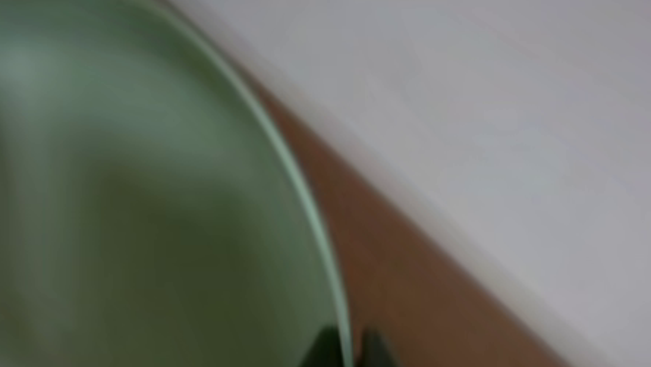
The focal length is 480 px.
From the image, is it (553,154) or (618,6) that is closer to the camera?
(618,6)

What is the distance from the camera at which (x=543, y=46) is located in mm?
425

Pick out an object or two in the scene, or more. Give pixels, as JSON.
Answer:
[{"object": "pale mint plate", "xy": [75, 207]}]

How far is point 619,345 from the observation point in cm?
55.3

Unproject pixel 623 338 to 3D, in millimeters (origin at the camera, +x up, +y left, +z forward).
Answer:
(-186, -359, 553)

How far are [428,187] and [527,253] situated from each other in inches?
5.71

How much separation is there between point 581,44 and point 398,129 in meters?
0.20

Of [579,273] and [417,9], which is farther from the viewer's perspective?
[579,273]

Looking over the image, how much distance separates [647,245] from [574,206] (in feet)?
0.30

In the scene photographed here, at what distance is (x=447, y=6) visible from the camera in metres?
0.44

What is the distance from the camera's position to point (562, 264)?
1.818ft

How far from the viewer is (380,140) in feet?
1.80

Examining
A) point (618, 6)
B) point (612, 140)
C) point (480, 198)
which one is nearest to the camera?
point (618, 6)

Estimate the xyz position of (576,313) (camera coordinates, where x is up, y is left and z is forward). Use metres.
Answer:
(-0.157, -0.304, 0.560)

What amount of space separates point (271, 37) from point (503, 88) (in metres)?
0.26

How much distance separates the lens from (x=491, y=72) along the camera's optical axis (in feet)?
1.51

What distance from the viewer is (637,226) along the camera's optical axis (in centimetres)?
49.4

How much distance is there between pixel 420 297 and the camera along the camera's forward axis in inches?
17.64
